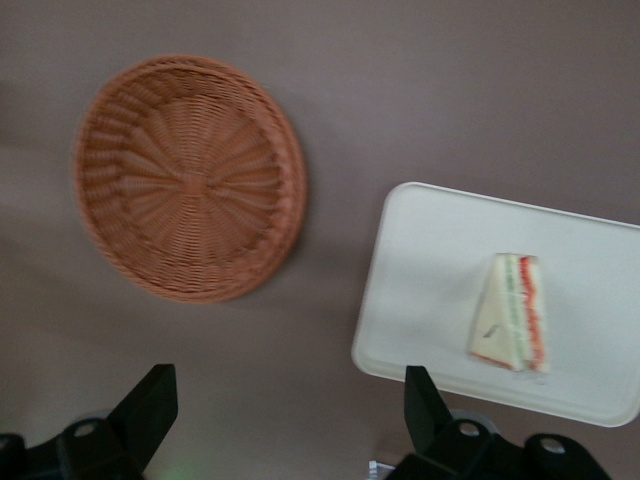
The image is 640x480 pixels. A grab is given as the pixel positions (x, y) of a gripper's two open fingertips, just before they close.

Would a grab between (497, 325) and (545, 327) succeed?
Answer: Yes

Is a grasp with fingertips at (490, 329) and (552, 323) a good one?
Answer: Yes

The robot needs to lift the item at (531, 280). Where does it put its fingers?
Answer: [[496, 318], [548, 314]]

